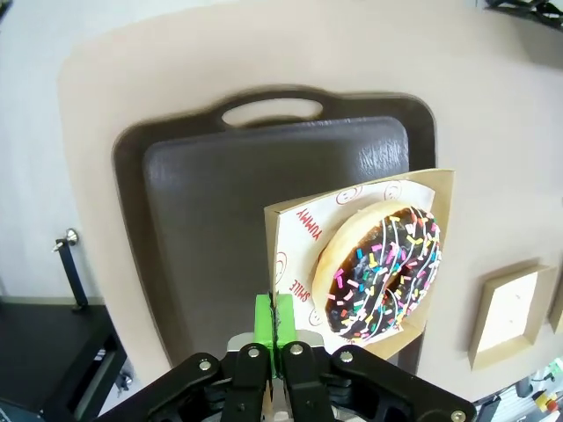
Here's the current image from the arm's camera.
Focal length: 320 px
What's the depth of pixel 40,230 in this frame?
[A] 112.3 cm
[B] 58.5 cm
A
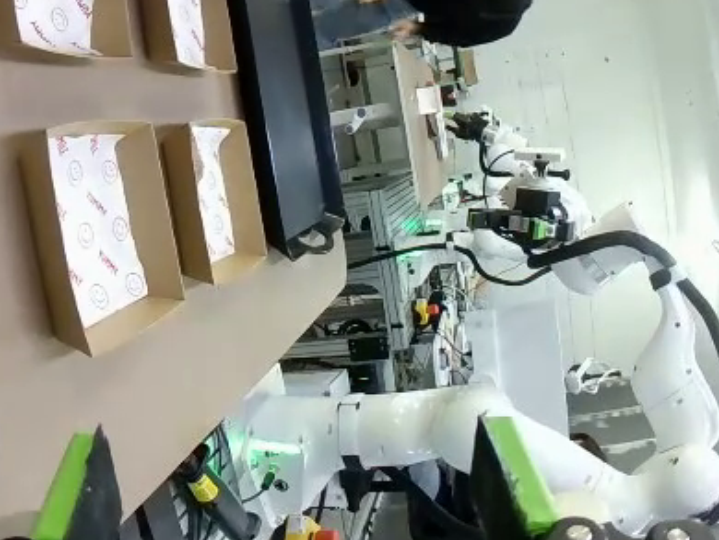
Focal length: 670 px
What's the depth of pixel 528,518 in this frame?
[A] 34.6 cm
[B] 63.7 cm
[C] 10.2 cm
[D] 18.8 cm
C
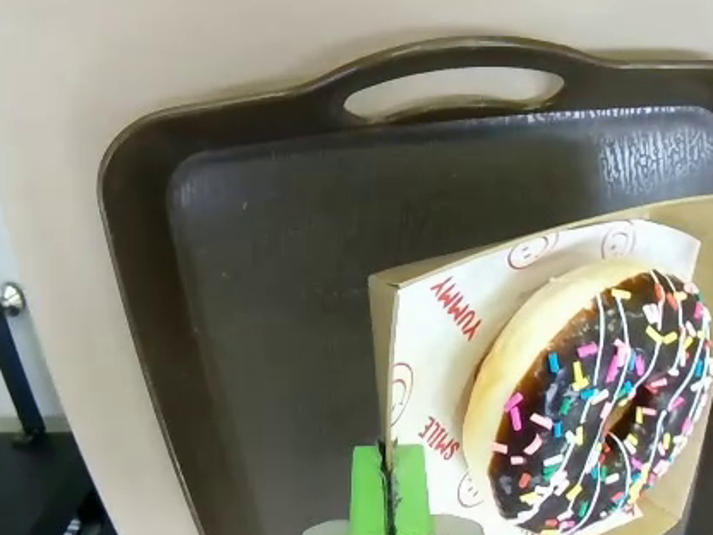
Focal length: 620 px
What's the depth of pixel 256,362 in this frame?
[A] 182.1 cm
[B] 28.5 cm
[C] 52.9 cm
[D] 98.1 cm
B
